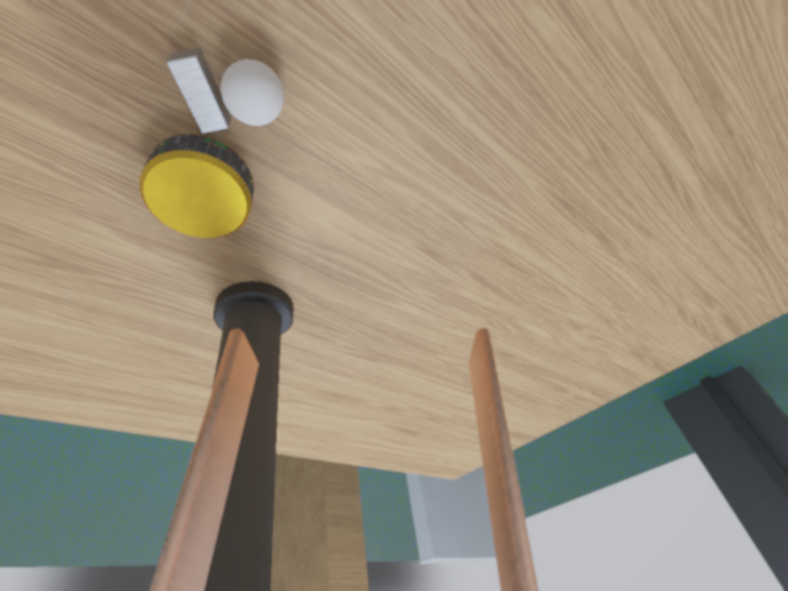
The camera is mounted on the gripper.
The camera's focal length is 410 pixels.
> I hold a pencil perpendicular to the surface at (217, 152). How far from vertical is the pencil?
89 degrees
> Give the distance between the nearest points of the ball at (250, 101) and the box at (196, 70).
0.7cm
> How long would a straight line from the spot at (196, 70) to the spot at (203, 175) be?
7.4cm
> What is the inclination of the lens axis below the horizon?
42 degrees
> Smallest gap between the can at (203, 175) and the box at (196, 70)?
0.9cm
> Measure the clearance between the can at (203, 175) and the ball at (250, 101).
3.6cm
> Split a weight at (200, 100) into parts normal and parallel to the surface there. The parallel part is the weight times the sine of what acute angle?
0 degrees
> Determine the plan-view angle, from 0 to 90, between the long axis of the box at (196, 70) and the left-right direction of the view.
82 degrees
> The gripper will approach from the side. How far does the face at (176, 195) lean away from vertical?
90 degrees
